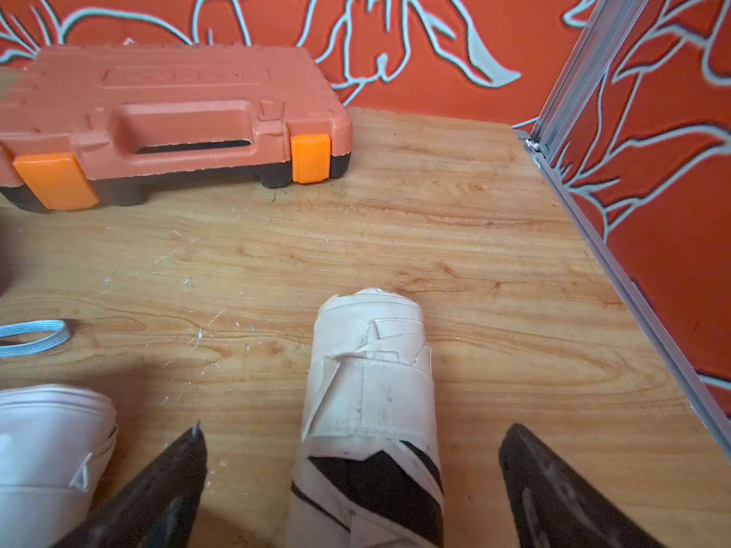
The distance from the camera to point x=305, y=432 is 4.9 inches.
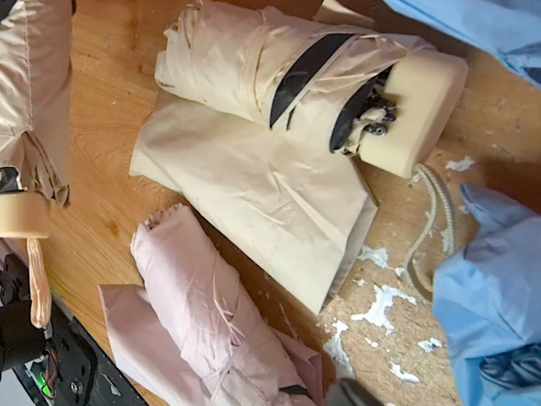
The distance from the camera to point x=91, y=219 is 16.9 inches.
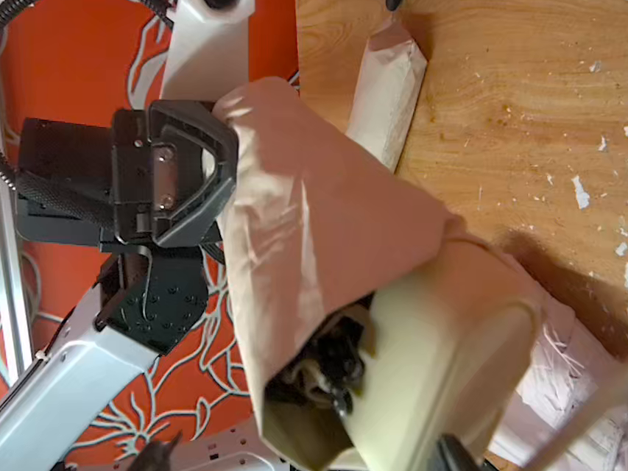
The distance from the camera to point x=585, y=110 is 12.0 inches.
